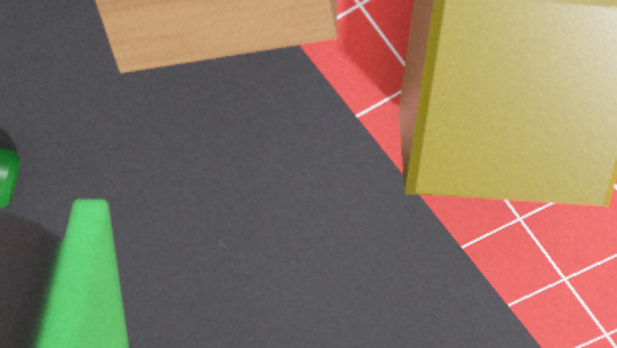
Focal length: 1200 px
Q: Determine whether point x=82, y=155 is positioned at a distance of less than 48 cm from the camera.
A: yep
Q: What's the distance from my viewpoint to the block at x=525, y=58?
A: around 15.8 cm
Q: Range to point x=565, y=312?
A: around 21.8 cm
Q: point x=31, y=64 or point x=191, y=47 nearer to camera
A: point x=191, y=47
